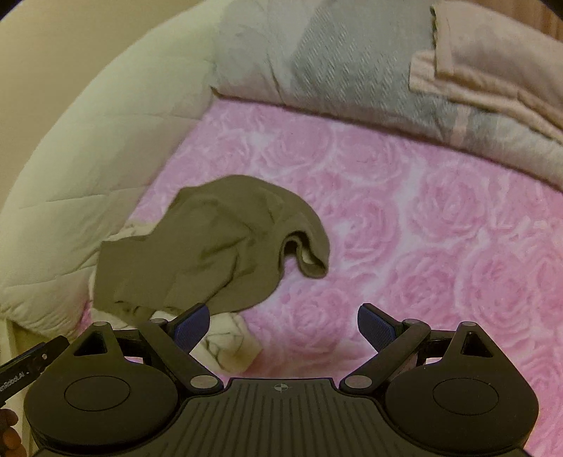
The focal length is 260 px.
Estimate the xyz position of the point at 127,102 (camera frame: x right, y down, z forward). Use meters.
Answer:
(-0.359, -0.328, 0.472)

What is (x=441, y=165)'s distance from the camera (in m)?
0.347

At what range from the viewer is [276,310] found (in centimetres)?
33.8

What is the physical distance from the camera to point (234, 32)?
17.19 inches

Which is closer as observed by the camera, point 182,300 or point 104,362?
point 104,362

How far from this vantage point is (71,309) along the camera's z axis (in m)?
0.467

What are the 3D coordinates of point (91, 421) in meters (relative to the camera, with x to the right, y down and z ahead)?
(-0.040, 0.037, 0.034)

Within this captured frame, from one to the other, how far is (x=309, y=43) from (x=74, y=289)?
71.8 cm

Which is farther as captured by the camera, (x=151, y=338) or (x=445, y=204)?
(x=445, y=204)

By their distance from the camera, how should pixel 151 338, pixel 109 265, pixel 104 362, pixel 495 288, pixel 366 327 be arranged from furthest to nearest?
pixel 109 265
pixel 495 288
pixel 366 327
pixel 151 338
pixel 104 362

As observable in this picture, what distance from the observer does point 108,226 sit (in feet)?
1.695

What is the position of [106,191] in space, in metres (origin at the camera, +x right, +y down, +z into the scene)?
(-0.395, -0.118, 0.488)

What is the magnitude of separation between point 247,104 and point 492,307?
2.055 ft

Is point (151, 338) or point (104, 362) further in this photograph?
point (151, 338)

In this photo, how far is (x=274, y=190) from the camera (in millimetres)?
419

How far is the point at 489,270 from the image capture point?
0.263 meters

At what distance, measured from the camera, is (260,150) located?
1.573 ft

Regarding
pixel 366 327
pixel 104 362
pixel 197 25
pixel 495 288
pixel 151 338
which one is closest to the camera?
pixel 104 362

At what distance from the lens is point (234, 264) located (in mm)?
366

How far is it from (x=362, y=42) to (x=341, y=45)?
0.038 meters

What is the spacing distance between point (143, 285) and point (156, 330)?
0.328m

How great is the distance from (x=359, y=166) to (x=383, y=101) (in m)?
0.114

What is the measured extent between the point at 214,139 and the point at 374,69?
0.368 m
